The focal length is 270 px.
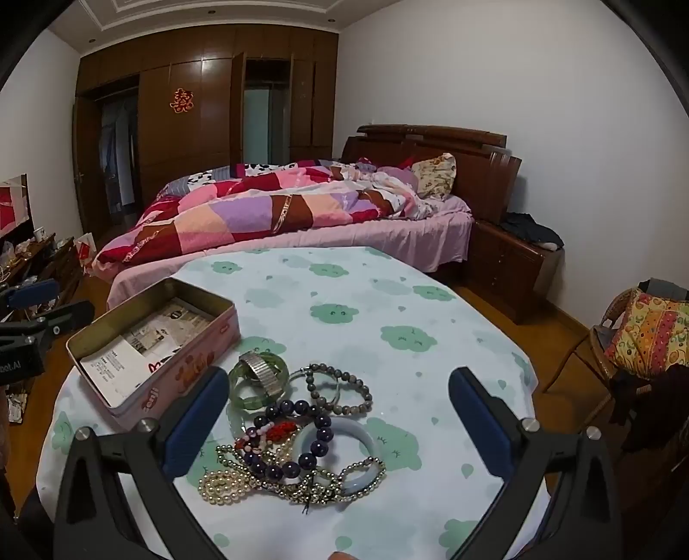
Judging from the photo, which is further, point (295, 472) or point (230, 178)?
point (230, 178)

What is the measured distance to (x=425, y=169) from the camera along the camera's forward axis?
5.480 ft

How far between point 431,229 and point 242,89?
2.709 metres

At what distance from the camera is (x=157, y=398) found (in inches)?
7.75

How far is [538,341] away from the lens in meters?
1.174

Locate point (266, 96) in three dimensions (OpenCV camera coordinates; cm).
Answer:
(-108.0, -307.0, 315.8)

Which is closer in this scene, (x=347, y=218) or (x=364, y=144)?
(x=347, y=218)

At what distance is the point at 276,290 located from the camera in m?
0.413

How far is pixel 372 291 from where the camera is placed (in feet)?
1.356

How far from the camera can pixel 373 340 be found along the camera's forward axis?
1.060 ft

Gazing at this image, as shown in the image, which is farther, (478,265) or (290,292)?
(478,265)

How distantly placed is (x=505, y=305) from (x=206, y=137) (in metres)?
3.496

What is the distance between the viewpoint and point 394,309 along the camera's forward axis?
37.5 centimetres

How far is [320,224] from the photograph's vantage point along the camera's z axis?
1.123 meters

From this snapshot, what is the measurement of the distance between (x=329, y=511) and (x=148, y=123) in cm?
364.3

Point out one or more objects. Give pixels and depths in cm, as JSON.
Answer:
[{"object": "desk", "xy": [388, 302], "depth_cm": 38.9}, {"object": "open pink rectangular tin", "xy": [190, 366], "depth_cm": 24.0}]

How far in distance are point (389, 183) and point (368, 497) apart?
1.564 meters

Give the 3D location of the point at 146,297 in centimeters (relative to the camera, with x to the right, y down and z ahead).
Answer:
(-27.5, 0.4, 31.0)
